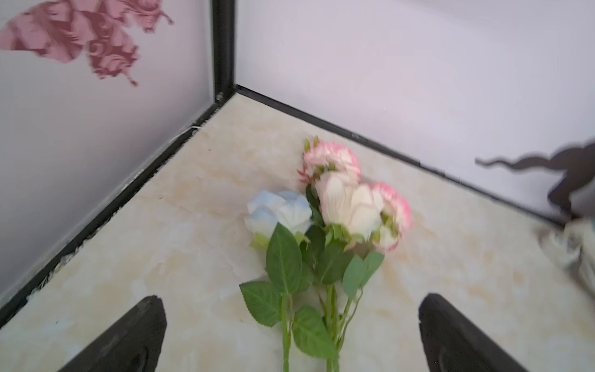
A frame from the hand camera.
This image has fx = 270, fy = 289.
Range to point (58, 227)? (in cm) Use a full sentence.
The camera sees point (58, 227) at a depth of 31.8 centimeters.

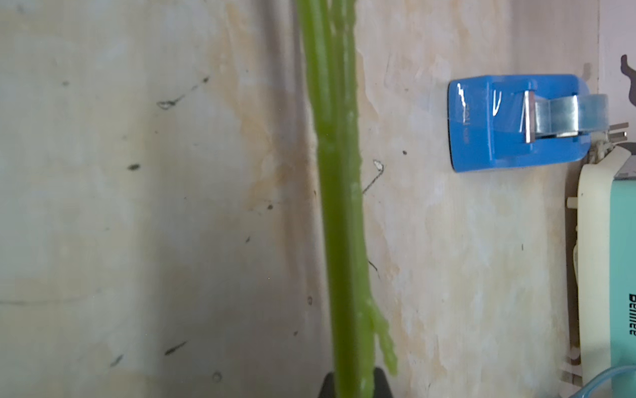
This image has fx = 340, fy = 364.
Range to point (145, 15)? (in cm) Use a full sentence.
The camera sees point (145, 15) at a depth of 10.0 centimeters.

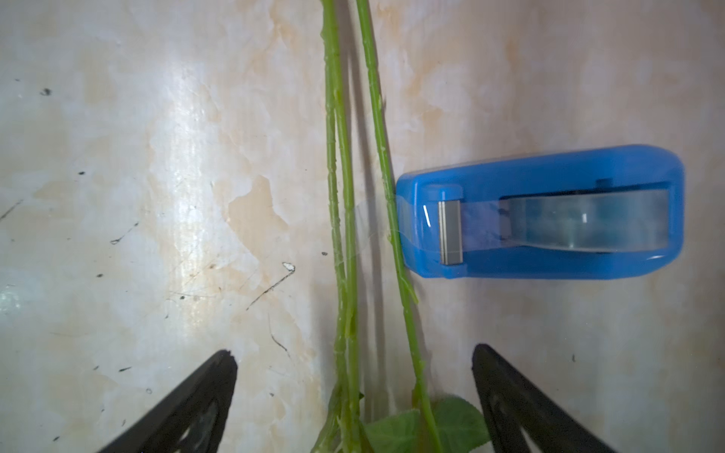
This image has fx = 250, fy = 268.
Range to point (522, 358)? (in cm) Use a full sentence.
The camera sees point (522, 358) at a depth of 16.3 centimeters.

